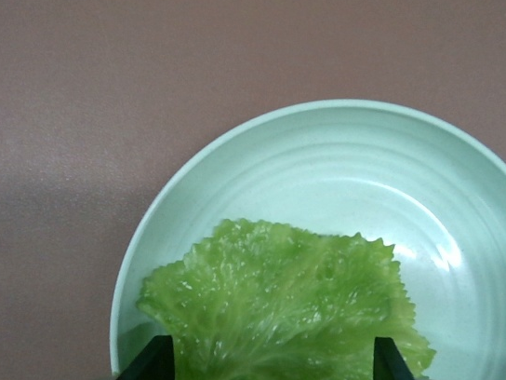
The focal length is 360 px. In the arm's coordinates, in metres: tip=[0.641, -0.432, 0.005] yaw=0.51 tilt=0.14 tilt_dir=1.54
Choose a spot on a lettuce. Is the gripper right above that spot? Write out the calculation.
Lettuce: pixel (272, 309)
Going straight down, the gripper lands at: (273, 359)
Error right in the picture: about 0.000 m
Error up in the picture: about 0.024 m
Picture right, in the arm's axes = (cos(yaw), sin(yaw)) = (cos(0.51), sin(0.51)) = (0.873, 0.488)
Picture up, in the arm's axes = (-sin(yaw), cos(yaw)) = (-0.488, 0.873)
Move = error right * picture right + error up * picture up = 0.000 * (0.873, 0.488) + 0.024 * (-0.488, 0.873) = (-0.012, 0.021) m
Goal = tip + move = (0.641, -0.432) + (-0.012, 0.021) = (0.629, -0.411) m
Length of the move = sqrt((-0.012)^2 + 0.021^2) = 0.024 m
Lined up (within 0.02 m)? 0.024 >= 0.02, so no
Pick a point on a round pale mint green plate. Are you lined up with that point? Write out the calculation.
Round pale mint green plate: pixel (347, 167)
Going straight down, the gripper lands at: (273, 359)
Error right in the picture: about 0.035 m
Error up in the picture: about 0.088 m
Picture right, in the arm's axes = (cos(yaw), sin(yaw)) = (cos(0.51), sin(0.51)) = (0.873, 0.488)
Picture up, in the arm's axes = (-sin(yaw), cos(yaw)) = (-0.488, 0.873)
Move = error right * picture right + error up * picture up = 0.035 * (0.873, 0.488) + 0.088 * (-0.488, 0.873) = (-0.012, 0.094) m
Goal = tip + move = (0.641, -0.432) + (-0.012, 0.094) = (0.629, -0.338) m
Length of the move = sqrt((-0.012)^2 + 0.094^2) = 0.095 m
Lined up (within 0.02 m)? 0.095 >= 0.02, so no
